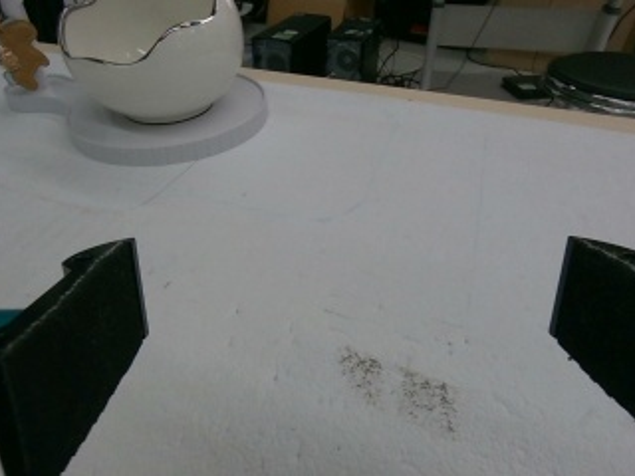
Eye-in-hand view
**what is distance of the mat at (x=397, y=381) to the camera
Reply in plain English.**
Estimated at 18.3 cm.

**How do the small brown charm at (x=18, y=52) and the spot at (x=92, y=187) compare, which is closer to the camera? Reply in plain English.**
The spot at (x=92, y=187) is nearer.

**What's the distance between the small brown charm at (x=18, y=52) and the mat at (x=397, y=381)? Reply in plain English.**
Just about 40.8 cm.

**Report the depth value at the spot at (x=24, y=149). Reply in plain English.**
Maybe 33.2 cm.

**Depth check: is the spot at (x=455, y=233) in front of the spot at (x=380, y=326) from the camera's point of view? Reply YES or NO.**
NO

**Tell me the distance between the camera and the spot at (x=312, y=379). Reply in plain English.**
Around 18.3 cm.

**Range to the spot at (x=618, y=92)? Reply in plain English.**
Depth: 92.7 cm.

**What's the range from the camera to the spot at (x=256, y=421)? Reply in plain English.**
Approximately 16.8 cm.

